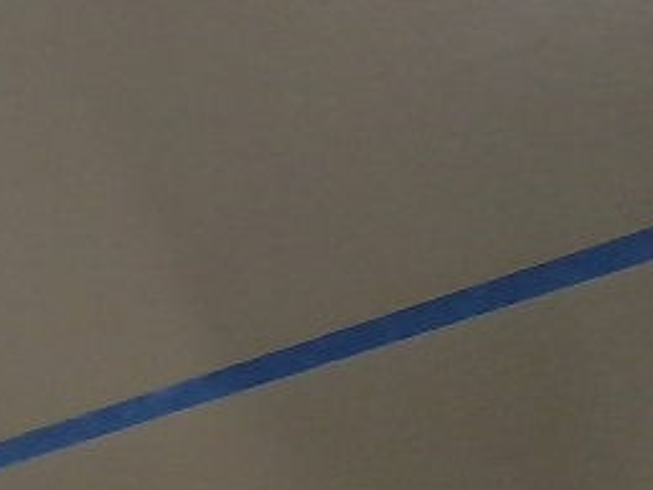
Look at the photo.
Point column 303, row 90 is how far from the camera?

16.6 inches

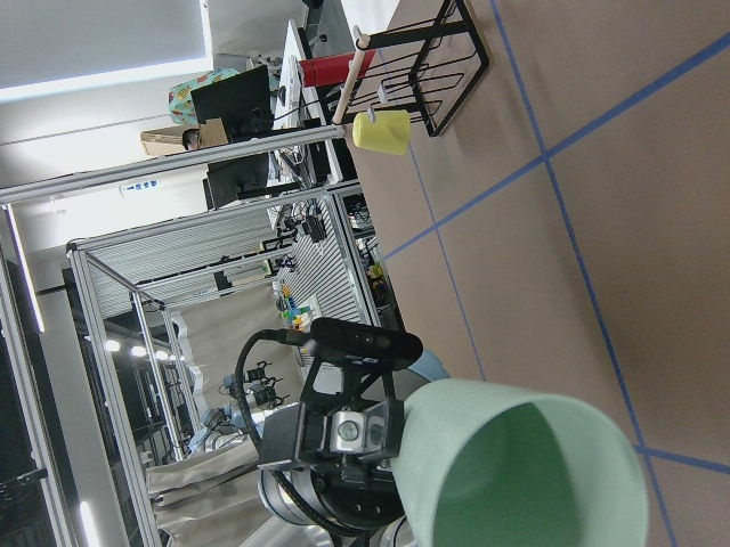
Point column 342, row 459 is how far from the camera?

11.1 inches

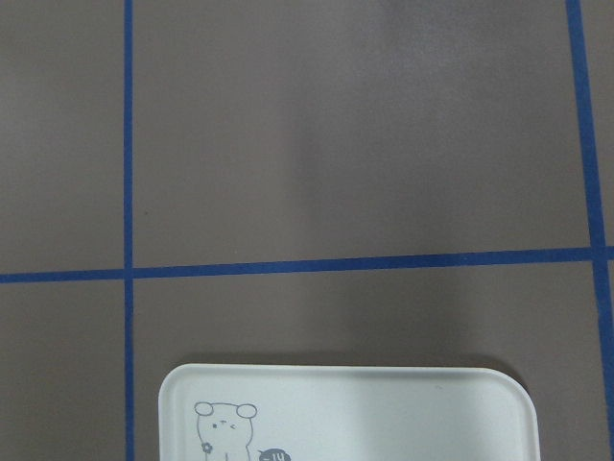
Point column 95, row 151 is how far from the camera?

17.8 inches

